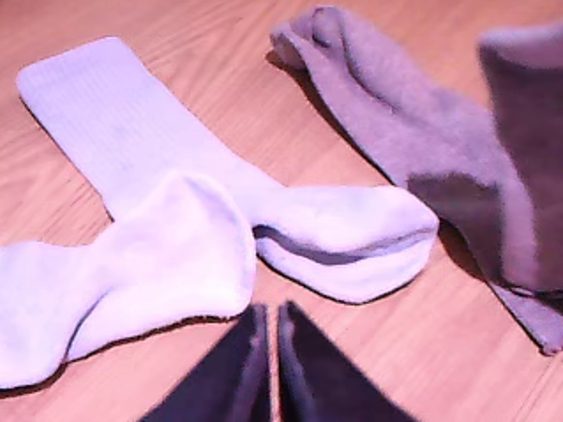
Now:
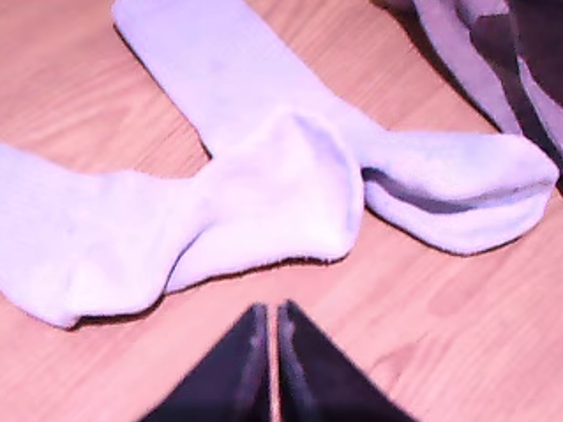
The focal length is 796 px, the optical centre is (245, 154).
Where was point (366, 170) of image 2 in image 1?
[258, 227]
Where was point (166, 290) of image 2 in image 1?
[67, 359]
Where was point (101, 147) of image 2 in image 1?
[6, 218]
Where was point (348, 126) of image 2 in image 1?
[247, 184]
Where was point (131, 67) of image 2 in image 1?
[37, 137]
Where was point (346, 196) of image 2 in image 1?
[240, 254]
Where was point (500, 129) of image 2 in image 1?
[389, 180]
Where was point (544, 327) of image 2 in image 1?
[433, 369]
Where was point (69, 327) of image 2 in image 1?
out of view
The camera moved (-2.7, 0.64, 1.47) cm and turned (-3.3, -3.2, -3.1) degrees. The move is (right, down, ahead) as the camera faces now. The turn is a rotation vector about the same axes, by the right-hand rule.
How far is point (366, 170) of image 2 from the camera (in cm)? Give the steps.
Match in image 1: (258, 227)
Lens distortion: small
With the camera's turn undone = (258, 227) rotated by (3.3, 3.2, 3.1) degrees = (300, 183)
Parallax in x = 300 − 366 = -66 px
Pixels from centre = 300 − 245 = 55 px
Depth = (focal length × move right − pixels from centre × move ahead) / parallax = (796 × (-2.7) − 55 × 1.47) / (-66) = (-2149.2 − 80.85) / (-66) = -2230.05 / (-66) = 33.8 cm
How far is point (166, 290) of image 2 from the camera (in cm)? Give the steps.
Match in image 1: (67, 359)
Lens distortion: small
With the camera's turn undone = (67, 359) rotated by (3.3, 3.2, 3.1) degrees = (106, 300)
Parallax in x = 106 − 166 = -60 px
Pixels from centre = 106 − 245 = -139 px
Depth = (focal length × move right − pixels from centre × move ahead) / parallax = (796 × (-2.7) − (-139) × 1.47) / (-60) = (-2149.2 − (-204.33)) / (-60) = -1944.87 / (-60) = 32.4 cm
